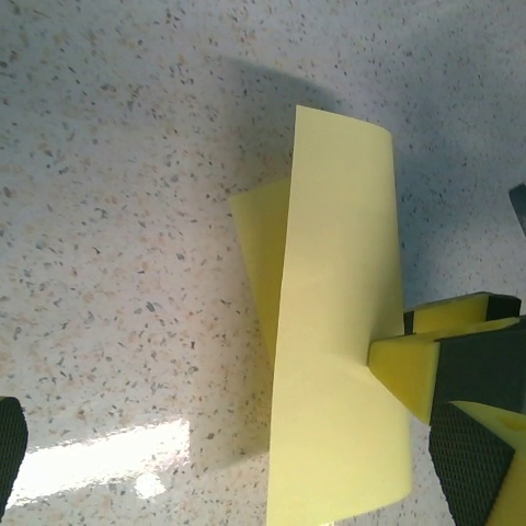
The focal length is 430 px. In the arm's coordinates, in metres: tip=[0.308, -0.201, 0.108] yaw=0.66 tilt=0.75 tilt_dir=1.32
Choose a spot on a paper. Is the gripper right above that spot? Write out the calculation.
Paper: pixel (339, 427)
Spot straight below the gripper: (85, 338)
Offset right in the image ≈ 0.109 m
Offset up in the image ≈ -0.050 m
Image right, in the arm's axes = (cos(yaw), sin(yaw)) = (cos(0.66), sin(0.66)) = (0.790, 0.613)
Image up, in the arm's axes = (-sin(yaw), cos(yaw)) = (-0.613, 0.790)
Move = offset right × image right + offset up × image up = 0.109 × (0.790, 0.613) + (-0.050) × (-0.613, 0.790) = (0.117, 0.027) m
New position = tip + move = (0.308, -0.201) + (0.117, 0.027) = (0.425, -0.174) m
Length of the move = √(0.117² + 0.027²) = 0.120 m
Lined up (within 0.02 m)? 0.120 ≥ 0.02, so no
